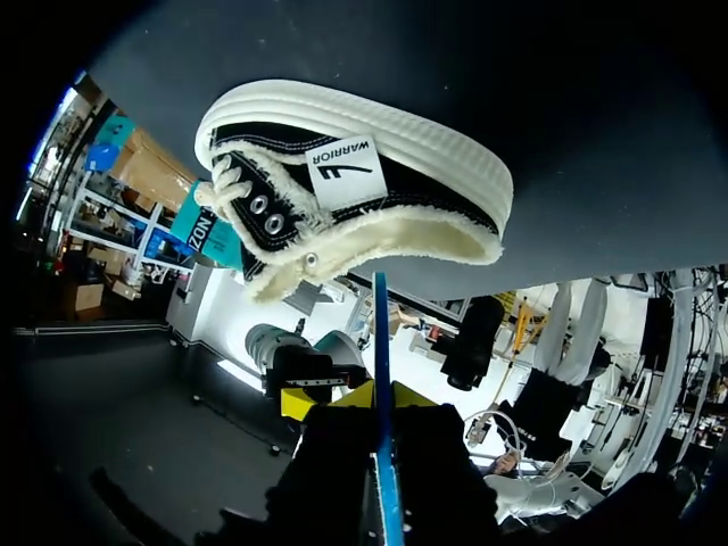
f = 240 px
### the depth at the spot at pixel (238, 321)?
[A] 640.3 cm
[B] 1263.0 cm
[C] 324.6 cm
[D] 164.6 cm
C

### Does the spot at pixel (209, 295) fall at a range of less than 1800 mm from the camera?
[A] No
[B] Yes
A

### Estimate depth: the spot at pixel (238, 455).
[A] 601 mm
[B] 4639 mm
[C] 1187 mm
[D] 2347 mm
D

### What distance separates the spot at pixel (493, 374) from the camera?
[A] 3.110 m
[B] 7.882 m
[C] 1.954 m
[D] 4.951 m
A

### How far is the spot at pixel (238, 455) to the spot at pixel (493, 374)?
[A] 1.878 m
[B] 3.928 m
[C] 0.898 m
B

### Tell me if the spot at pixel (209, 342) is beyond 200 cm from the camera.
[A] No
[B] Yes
B

